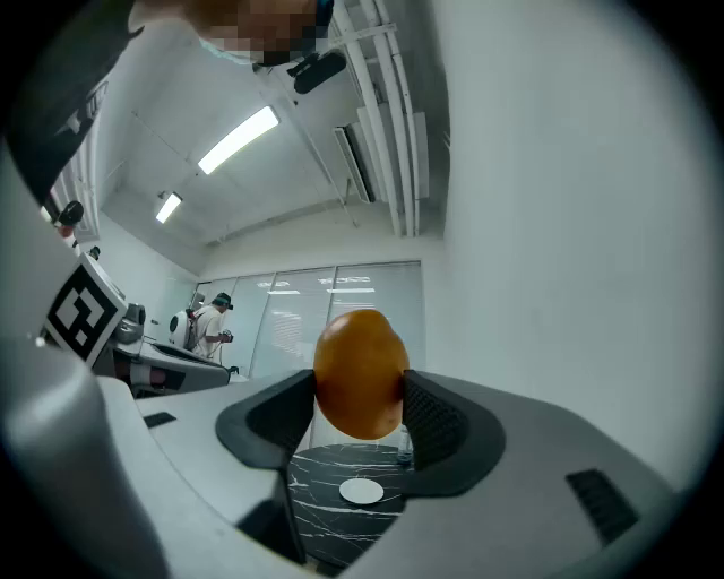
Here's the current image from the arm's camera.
In terms of depth, which comes first from the camera: pixel (306, 157) or the orange at (360, 374)?
orange at (360, 374)
Estimate how far from the lens pixel (369, 388) is. Answer in m.
0.09
Can you tell if pixel (315, 346) is more than 3 meters away from the camera? Answer yes or no.
No.
how far away is pixel (371, 288) from the camera in this shot
Answer in m.
1.96
Tell me which of pixel (395, 234) and pixel (221, 200) sits nearer to the lens.
pixel (395, 234)
